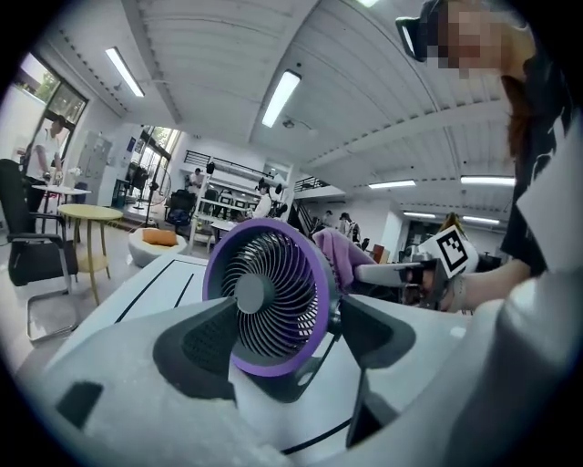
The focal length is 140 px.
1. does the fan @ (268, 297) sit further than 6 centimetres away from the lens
Yes.
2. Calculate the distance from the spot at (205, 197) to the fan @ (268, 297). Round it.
323 centimetres.
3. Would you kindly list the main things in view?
Fan, tables, chairs, people, shelves, purple cloth
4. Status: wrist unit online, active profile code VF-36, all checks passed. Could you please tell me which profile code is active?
The active profile code is VF-36.
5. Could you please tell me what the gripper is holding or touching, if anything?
The gripper appears to be holding a round fan with a purple rim.
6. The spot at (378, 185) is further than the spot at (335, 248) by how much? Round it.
286 centimetres.
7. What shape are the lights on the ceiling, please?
The ceiling lights are long, thin rectangles.
